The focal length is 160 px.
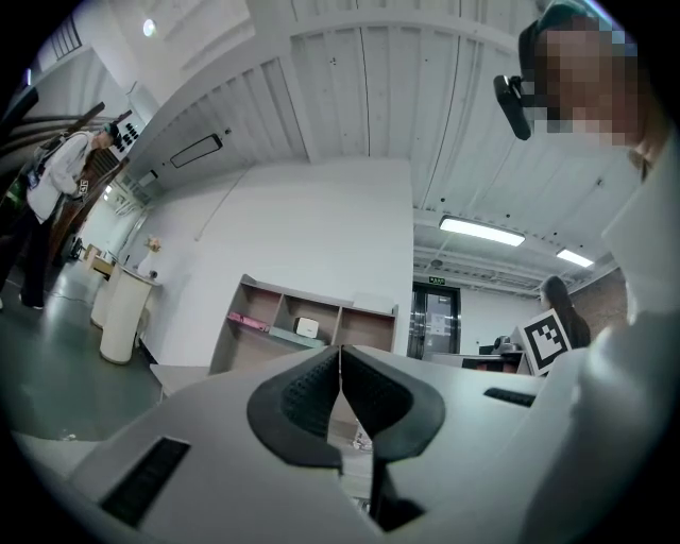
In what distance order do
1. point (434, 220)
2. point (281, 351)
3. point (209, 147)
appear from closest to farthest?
point (281, 351) < point (209, 147) < point (434, 220)

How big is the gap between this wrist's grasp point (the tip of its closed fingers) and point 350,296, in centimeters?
77.5

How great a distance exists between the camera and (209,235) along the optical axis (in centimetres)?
130.6

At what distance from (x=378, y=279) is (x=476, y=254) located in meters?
2.709

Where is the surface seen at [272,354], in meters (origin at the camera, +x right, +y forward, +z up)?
(-0.373, 0.793, -0.471)

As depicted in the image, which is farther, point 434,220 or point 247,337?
point 434,220

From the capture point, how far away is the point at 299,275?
979mm

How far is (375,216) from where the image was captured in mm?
1110

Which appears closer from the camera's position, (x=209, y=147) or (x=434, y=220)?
(x=209, y=147)

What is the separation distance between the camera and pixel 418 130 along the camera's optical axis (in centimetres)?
113.5

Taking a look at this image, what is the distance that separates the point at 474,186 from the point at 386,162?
1099 millimetres

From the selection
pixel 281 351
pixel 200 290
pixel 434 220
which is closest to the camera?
pixel 281 351

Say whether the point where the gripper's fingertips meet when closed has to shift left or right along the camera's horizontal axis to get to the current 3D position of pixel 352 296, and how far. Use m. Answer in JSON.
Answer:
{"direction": "right", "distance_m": 0.062}

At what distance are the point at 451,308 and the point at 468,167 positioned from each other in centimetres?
305.8

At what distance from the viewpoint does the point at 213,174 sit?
1996 mm

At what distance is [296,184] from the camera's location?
1419 millimetres

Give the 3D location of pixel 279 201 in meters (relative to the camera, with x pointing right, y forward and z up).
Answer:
(-0.540, 1.337, 0.623)

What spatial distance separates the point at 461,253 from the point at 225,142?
400.3 cm

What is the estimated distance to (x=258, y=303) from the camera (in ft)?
3.041

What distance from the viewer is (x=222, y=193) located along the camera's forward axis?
5.324ft

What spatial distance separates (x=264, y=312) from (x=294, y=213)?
0.805 metres

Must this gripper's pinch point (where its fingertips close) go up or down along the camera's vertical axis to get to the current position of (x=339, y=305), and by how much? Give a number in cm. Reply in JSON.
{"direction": "down", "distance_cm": 11.1}

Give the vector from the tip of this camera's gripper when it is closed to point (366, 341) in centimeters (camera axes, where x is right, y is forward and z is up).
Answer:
(12.5, 64.9, -30.7)

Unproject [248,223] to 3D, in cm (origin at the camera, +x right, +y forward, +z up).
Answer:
(-80.5, 127.2, 40.9)

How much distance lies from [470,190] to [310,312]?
2173 mm

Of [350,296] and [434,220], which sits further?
[434,220]

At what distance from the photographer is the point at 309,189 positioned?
1349 mm
